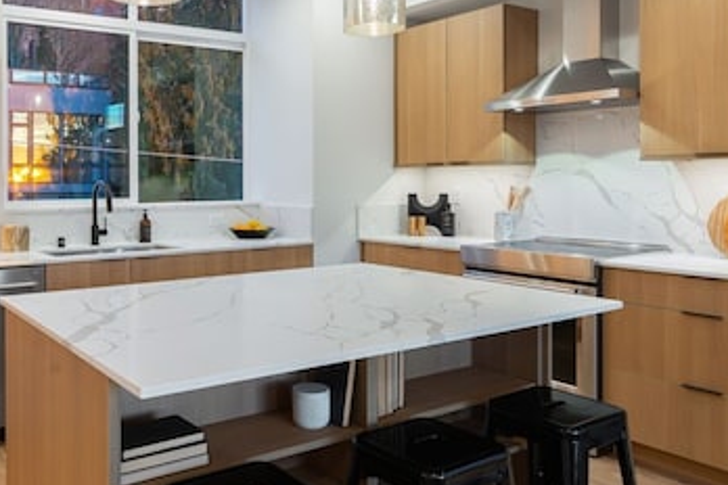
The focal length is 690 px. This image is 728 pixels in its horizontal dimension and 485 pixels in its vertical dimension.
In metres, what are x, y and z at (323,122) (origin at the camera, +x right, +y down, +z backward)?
(-0.28, -0.81, -4.64)

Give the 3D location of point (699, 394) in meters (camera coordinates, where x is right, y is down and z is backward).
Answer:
(1.42, 0.63, -3.40)

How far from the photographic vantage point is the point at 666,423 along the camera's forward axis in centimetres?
351

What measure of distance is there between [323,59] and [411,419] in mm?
2967

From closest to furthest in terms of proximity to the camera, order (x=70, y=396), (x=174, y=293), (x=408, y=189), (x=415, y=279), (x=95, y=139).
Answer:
(x=70, y=396) → (x=174, y=293) → (x=415, y=279) → (x=95, y=139) → (x=408, y=189)

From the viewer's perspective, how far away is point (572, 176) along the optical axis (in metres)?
4.46

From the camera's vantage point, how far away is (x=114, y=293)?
91.2 inches

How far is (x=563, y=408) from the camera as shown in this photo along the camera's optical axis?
7.76ft

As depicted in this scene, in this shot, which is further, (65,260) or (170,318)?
(65,260)

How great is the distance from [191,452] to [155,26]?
365 cm

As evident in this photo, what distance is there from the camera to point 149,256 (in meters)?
3.93

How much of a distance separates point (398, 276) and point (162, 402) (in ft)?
3.95

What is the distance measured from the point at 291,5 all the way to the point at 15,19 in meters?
1.85

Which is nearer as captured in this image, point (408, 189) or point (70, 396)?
point (70, 396)

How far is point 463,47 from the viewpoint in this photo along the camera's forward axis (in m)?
4.59

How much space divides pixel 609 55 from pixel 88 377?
11.4 ft

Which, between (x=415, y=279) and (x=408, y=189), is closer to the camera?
(x=415, y=279)

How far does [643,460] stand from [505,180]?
1885mm

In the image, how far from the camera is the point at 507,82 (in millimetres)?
4445

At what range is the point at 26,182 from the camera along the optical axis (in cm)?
412

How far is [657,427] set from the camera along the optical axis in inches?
139

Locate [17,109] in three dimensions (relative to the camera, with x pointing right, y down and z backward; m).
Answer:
(-2.18, -0.83, -4.05)

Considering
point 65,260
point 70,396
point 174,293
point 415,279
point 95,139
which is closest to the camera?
point 70,396
